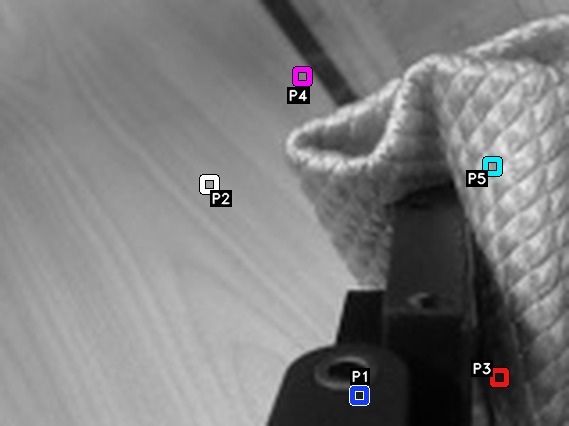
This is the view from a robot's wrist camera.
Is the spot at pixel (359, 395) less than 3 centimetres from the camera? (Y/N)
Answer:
N
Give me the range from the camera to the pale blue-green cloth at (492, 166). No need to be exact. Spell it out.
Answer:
Nine centimetres
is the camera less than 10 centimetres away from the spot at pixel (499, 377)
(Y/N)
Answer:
Y
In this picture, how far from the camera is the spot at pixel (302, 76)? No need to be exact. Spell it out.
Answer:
Twenty-six centimetres
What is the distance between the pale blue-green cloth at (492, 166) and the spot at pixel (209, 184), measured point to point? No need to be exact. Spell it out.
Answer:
Eighteen centimetres
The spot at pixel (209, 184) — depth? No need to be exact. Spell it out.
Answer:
Twenty-six centimetres
